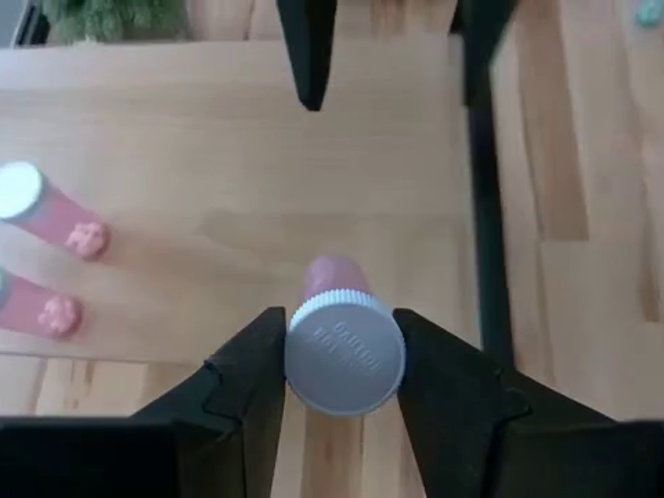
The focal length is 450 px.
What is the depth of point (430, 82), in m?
0.242
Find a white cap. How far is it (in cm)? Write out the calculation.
Pixel: (345, 343)
Edge pixels: (345, 289), (345, 415)
Apparent span = 415 - 289 = 126 px
Real span ≈ 2.6 cm
Depth = focal length * real span / apparent span = 450 * 2.6 / 126 = 9.3 cm
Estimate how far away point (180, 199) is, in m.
0.236
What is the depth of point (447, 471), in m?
0.075
